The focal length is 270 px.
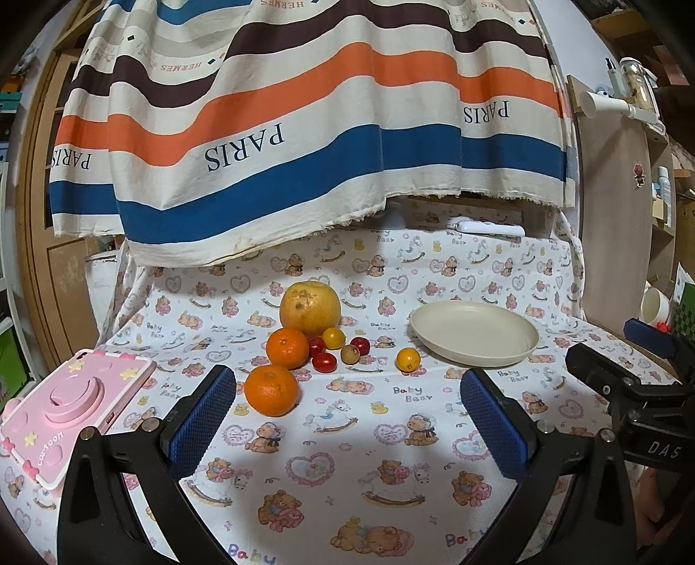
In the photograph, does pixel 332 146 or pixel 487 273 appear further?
pixel 487 273

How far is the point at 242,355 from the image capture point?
325 millimetres

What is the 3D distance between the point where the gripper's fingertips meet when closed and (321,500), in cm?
10.9

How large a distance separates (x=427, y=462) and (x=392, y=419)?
0.188 ft

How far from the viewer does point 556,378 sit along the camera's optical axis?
24.0 centimetres

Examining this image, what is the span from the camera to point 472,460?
0.528 ft

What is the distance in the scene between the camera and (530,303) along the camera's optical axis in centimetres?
45.8

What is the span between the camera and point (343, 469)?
0.17 meters

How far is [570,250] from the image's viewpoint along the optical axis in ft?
1.48

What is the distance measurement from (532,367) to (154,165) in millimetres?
618

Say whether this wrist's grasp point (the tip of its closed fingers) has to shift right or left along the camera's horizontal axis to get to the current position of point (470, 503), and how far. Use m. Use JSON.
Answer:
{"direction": "right", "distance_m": 0.085}

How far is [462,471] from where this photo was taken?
0.15 meters

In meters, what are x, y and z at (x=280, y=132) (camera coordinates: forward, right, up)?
(0.323, -0.093, 0.223)

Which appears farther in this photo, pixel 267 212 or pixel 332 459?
pixel 267 212

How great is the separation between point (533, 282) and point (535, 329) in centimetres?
20.1

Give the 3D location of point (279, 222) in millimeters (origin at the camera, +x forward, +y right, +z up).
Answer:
(346, -91, 92)

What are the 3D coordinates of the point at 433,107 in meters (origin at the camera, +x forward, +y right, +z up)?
(0.314, 0.130, 0.272)

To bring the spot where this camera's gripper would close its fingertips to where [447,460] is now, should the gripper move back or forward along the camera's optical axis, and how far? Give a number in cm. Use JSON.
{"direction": "forward", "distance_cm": 3.5}

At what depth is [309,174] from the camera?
1.093 feet

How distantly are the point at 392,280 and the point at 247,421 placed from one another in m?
0.32

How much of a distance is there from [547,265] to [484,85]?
39.6 cm

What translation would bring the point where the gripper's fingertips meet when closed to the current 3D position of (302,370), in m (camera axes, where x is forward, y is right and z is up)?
(0.166, -0.051, -0.058)

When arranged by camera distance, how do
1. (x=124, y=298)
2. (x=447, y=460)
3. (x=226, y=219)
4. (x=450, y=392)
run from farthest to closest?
(x=124, y=298) → (x=226, y=219) → (x=450, y=392) → (x=447, y=460)

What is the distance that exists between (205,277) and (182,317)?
0.08 metres

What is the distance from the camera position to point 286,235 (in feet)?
1.15

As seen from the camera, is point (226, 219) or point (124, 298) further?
point (124, 298)

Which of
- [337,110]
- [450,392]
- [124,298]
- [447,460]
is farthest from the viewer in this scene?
[124,298]
